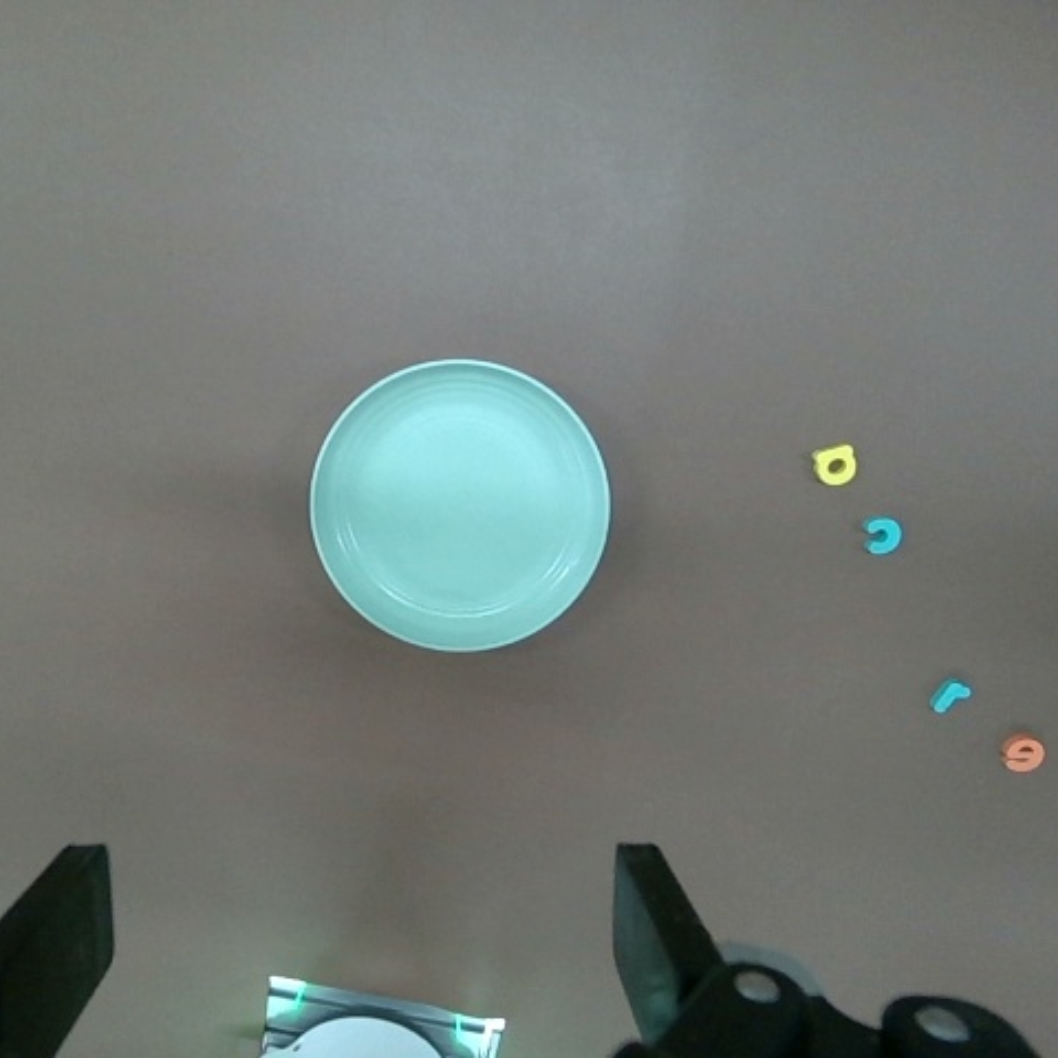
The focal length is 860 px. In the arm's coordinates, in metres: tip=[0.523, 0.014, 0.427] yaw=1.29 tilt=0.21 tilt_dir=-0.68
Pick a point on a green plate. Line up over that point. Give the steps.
Green plate: pixel (459, 490)
Going straight down, the gripper lands at: (454, 451)
Offset right in the picture ≈ 0.002 m
Offset up in the picture ≈ -0.026 m
Picture right, in the arm's axes = (cos(yaw), sin(yaw)) = (cos(1.29), sin(1.29)) = (0.277, 0.961)
Picture up, in the arm's axes = (-sin(yaw), cos(yaw)) = (-0.961, 0.277)
Move = offset right × picture right + offset up × picture up = 0.002 × (0.277, 0.961) + (-0.026) × (-0.961, 0.277) = (0.026, -0.005) m
New position = tip + move = (0.523, 0.014) + (0.026, -0.005) = (0.549, 0.009) m
Distance to move = √(0.026² + (-0.005)²) = 0.026 m
Lined up before the move (within 0.02 m)? 0.026 ≥ 0.02, so no
